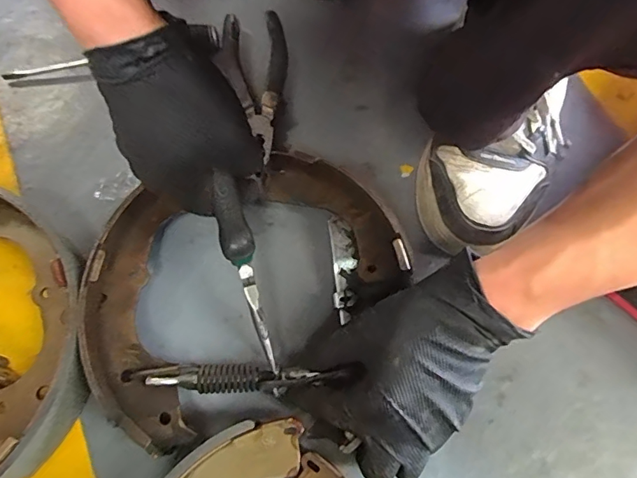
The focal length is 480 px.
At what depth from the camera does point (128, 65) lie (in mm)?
226

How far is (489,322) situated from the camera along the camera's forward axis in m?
0.298

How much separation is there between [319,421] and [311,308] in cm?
9.9

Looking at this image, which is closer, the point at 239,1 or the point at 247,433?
the point at 247,433

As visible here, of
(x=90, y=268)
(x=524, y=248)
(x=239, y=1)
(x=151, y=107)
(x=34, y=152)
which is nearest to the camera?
(x=151, y=107)

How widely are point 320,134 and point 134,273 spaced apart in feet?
0.711

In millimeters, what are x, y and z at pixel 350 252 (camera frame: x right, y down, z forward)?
(27, 11, 401)

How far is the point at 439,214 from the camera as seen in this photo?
41.5cm

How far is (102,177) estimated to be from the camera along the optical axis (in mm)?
440

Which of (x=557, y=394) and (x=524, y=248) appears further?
(x=557, y=394)

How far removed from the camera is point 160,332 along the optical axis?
39.6 centimetres

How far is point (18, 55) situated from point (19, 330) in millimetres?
290

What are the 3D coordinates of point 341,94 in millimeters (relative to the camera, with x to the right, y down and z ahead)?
(23, -146, 484)

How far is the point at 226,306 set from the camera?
1.331 feet

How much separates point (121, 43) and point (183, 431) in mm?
262

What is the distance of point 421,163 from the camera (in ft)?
1.464

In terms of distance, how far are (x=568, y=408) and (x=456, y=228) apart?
16.6 centimetres

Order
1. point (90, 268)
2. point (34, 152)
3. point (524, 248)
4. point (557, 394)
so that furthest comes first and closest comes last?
point (34, 152), point (557, 394), point (90, 268), point (524, 248)

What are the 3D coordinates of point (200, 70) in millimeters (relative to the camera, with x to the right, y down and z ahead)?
(-60, -87, 242)

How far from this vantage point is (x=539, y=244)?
0.294 meters

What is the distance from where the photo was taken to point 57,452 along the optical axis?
358 mm

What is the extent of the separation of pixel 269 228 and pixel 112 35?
0.765 ft

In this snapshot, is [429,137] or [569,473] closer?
[569,473]
